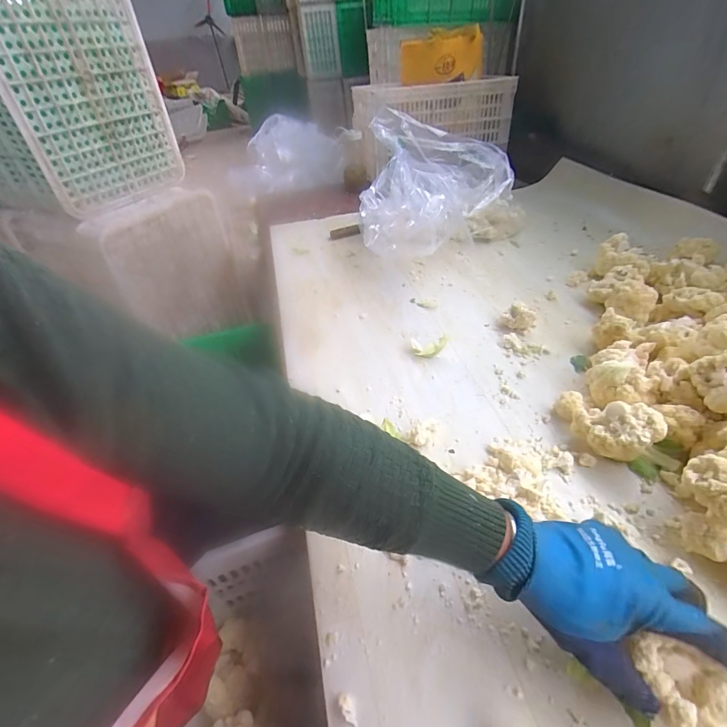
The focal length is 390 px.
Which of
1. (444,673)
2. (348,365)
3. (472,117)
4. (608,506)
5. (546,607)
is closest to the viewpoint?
(546,607)

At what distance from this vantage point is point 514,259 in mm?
1003

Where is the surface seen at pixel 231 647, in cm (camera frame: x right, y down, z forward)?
(-20.5, 44.2, 61.2)

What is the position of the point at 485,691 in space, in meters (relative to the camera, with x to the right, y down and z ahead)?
(0.109, 0.291, 0.349)

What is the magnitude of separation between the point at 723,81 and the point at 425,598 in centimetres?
141.2

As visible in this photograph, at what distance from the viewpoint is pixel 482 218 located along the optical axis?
1.087 metres

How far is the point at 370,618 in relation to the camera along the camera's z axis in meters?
0.402

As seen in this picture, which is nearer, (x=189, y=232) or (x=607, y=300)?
(x=607, y=300)

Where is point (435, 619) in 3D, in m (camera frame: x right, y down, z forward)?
(0.073, 0.257, 0.396)

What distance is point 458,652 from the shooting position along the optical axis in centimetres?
37.4

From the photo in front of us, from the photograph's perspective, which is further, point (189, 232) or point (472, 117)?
point (472, 117)

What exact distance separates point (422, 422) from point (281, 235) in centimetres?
89.9

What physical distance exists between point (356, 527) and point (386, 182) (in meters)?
0.884

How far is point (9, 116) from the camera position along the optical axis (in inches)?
30.98

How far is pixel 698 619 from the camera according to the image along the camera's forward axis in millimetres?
290

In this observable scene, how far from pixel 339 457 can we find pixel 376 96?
133.1cm

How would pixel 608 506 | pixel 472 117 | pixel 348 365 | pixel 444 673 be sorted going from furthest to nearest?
pixel 472 117 > pixel 348 365 > pixel 608 506 > pixel 444 673

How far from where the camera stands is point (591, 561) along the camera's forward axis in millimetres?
312

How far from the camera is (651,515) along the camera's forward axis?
1.502ft

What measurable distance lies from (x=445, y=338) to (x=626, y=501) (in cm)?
36.8

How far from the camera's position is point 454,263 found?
39.31 inches

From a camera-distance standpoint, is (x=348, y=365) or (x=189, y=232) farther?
(x=189, y=232)

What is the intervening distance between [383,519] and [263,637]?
433mm
